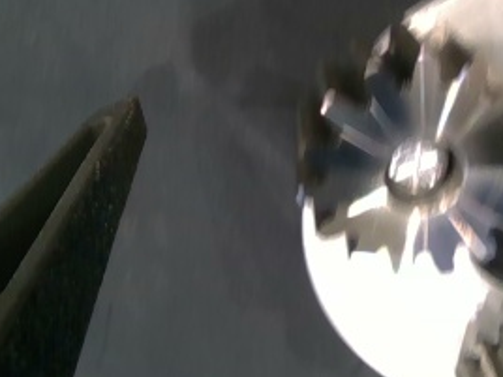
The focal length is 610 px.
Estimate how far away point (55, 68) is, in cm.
14.8
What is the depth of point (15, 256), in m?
0.083
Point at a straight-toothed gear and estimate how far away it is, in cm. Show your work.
Position in the image: (419, 167)
Endpoints: (378, 250), (468, 52)
Span in pixels = √((468 − 378)² + (250 − 52)²) = 217 px
Real span ≈ 4.4 cm
Depth = focal length × real span ÷ span in pixels = 610 × 4.4 ÷ 217 = 12.4 cm
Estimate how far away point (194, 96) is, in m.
0.152
